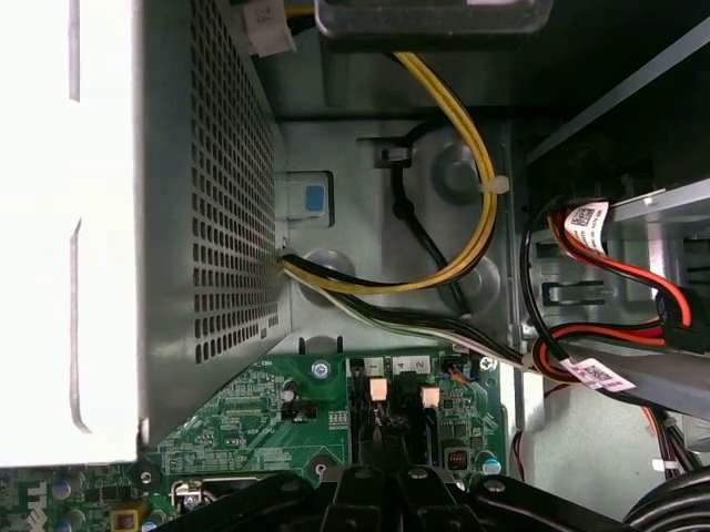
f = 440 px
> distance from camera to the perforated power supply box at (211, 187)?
84 mm
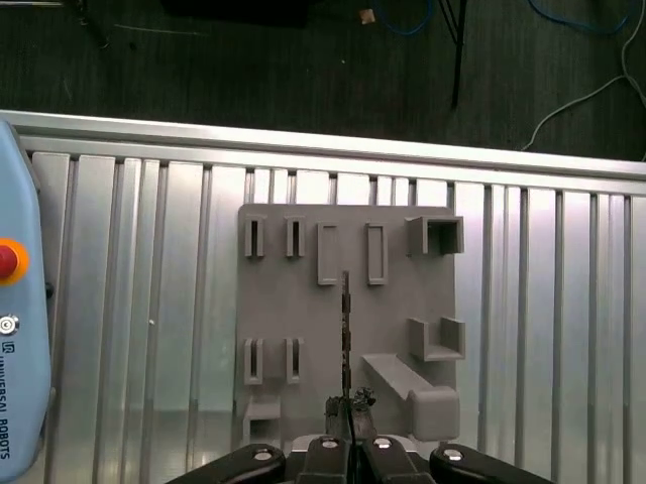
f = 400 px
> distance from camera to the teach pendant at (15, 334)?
310 mm
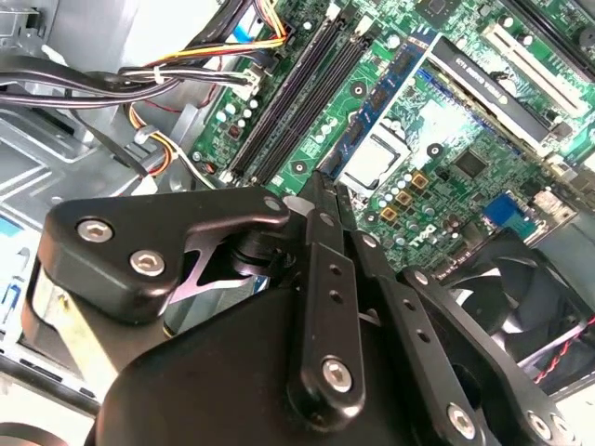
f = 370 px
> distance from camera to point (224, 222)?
99 mm
